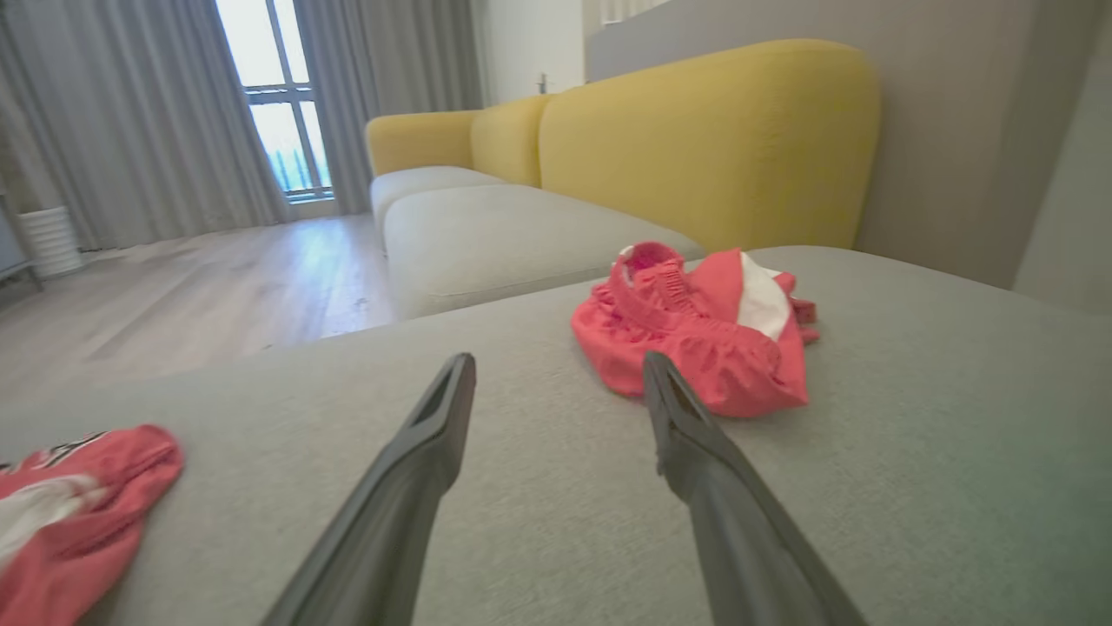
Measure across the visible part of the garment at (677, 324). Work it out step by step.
Real size ~ 16.3 cm
Opposite edges: (577, 309), (803, 343)
Size in pixels = sqrt((803 - 577)**2 + (343 - 309)**2) = 229 px
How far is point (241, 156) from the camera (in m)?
3.011
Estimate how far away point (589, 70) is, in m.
1.799
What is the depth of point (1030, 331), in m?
0.359
